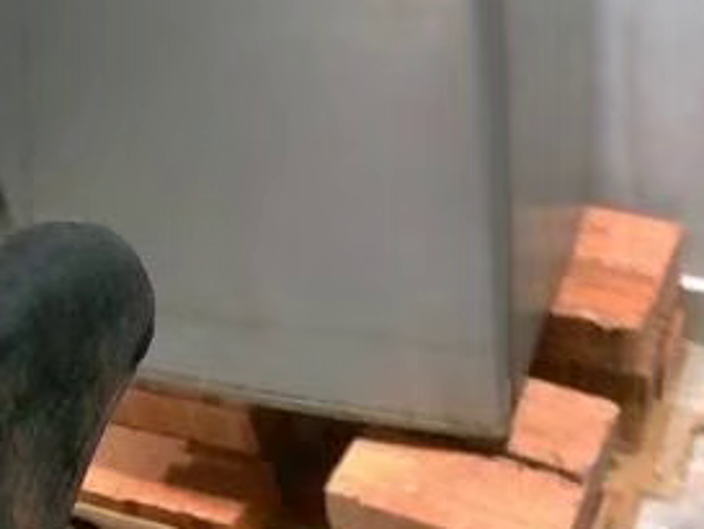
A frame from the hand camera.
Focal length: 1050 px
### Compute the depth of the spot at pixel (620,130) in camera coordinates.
approximately 43 inches

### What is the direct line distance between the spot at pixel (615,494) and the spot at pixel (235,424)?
approximately 15 inches

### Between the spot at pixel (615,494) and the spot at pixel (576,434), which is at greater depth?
the spot at pixel (615,494)

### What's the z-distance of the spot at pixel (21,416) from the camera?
approximately 3 inches

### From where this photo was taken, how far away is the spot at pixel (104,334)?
approximately 4 inches

